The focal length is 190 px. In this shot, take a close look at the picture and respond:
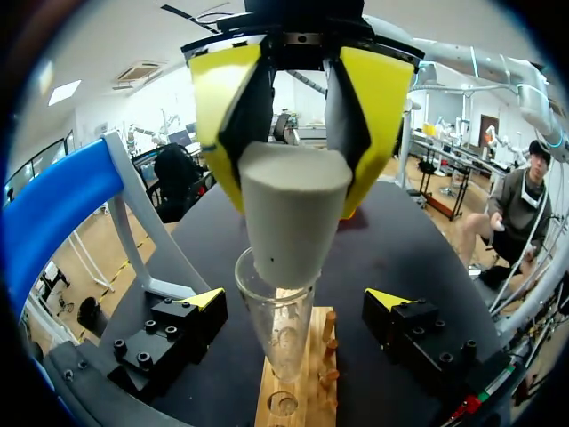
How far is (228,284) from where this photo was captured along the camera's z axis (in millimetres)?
290

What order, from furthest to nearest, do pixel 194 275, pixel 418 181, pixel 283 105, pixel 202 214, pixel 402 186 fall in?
1. pixel 283 105
2. pixel 418 181
3. pixel 402 186
4. pixel 202 214
5. pixel 194 275

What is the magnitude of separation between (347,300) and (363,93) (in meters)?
0.27

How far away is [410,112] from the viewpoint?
1.60 m

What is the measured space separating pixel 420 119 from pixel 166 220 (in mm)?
6280

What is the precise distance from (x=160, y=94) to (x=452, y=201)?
24.864ft

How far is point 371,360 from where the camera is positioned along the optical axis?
0.568ft

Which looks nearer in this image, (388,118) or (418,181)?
(388,118)

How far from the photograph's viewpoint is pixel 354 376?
159mm

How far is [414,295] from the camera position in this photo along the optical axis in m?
0.24

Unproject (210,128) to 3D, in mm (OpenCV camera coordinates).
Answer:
(-32, -36, 60)

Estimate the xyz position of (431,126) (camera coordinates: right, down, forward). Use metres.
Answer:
(3.183, -2.213, 3.065)

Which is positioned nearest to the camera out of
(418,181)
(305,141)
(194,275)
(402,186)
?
(194,275)

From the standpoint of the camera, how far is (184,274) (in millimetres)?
213

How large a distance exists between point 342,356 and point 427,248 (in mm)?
292

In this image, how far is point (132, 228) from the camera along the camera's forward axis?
1873 millimetres

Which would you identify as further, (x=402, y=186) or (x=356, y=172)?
(x=402, y=186)

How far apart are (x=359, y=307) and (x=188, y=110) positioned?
257.85 inches

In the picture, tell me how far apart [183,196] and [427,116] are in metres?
6.26

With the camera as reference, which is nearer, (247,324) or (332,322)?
(332,322)

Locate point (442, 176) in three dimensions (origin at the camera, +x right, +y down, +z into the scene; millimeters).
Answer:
(3200, -992, 3047)

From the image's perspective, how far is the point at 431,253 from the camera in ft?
1.04

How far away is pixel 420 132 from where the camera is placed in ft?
13.00
